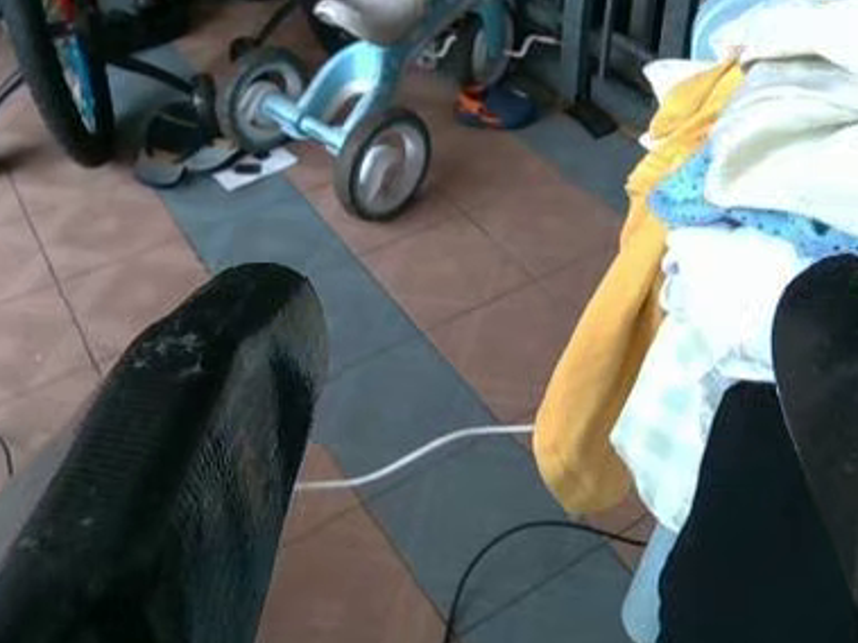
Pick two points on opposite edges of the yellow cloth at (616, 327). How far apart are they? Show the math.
Actual size: about 26.1 cm
Edges: (568, 512), (682, 79)
Size in the image = sqrt((682 - 568)^2 + (512 - 79)^2) = 448 px
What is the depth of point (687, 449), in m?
0.395
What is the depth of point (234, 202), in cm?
139.4
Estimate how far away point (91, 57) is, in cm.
141.0
